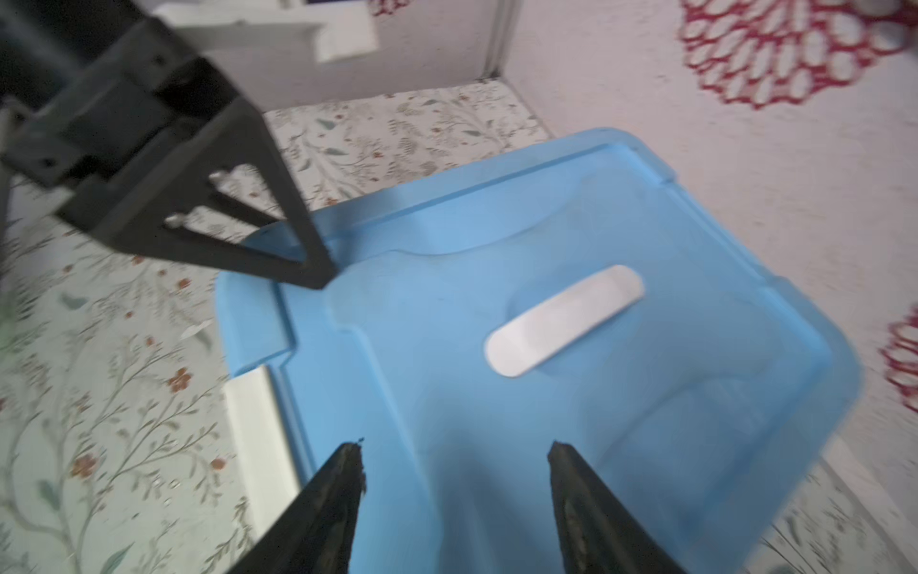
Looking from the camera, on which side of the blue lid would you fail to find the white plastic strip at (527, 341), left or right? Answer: Right.
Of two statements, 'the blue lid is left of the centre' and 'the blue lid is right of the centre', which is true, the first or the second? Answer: The second.
